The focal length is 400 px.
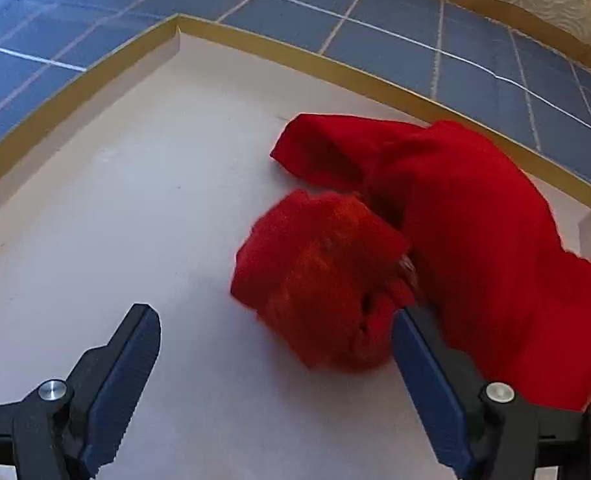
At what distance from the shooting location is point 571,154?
0.844ft

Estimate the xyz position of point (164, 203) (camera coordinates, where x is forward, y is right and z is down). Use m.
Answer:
(0.177, -0.060, -0.016)

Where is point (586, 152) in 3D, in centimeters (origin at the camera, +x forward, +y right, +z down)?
(26.4, 24.6, -6.7)

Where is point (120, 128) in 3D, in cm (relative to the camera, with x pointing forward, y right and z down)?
(19.8, -9.6, -6.0)

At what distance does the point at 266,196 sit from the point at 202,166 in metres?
0.04

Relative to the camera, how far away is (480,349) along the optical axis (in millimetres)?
133

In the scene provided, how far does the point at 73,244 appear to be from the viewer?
0.16 m

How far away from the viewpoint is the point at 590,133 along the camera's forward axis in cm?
28.3

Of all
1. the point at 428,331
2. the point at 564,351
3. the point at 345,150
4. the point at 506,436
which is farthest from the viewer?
the point at 345,150

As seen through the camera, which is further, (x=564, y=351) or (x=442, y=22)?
(x=442, y=22)

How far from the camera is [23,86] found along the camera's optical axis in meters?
0.21

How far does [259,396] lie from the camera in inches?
5.43

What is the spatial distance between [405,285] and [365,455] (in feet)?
0.21

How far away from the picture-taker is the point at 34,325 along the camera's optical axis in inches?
5.32

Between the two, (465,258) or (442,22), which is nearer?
(465,258)

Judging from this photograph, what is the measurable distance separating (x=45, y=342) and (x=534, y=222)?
206 mm

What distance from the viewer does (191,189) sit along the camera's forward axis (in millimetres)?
184

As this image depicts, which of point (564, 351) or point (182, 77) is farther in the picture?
point (182, 77)

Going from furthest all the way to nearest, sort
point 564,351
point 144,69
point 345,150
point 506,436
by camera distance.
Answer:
point 144,69 > point 345,150 > point 564,351 > point 506,436

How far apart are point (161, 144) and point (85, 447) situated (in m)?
0.17

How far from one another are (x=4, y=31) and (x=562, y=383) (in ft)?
1.49

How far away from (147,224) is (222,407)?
0.09 meters

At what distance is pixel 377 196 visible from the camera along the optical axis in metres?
0.16
